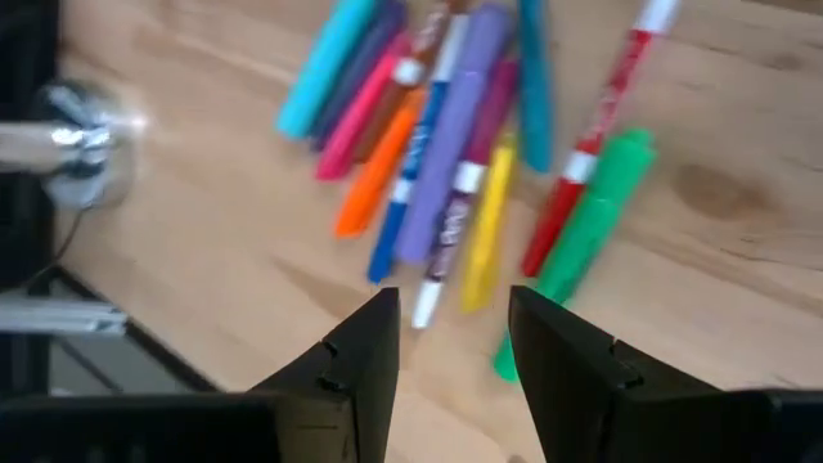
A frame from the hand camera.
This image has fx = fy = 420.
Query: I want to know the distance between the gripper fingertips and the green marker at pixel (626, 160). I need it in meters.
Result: I'd put it at 0.096 meters.
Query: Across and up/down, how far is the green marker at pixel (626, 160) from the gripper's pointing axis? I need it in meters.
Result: Move 0.068 meters to the right and 0.025 meters up.
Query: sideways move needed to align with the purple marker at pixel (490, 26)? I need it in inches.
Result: From here, 0.7 inches to the right.
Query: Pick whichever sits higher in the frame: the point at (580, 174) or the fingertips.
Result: In the frame, the point at (580, 174) appears higher than the fingertips.
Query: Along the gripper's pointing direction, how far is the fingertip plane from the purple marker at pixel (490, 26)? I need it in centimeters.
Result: It's 9.7 centimeters.
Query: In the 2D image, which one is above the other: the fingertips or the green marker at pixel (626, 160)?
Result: In the 2D image, the green marker at pixel (626, 160) is above the fingertips.
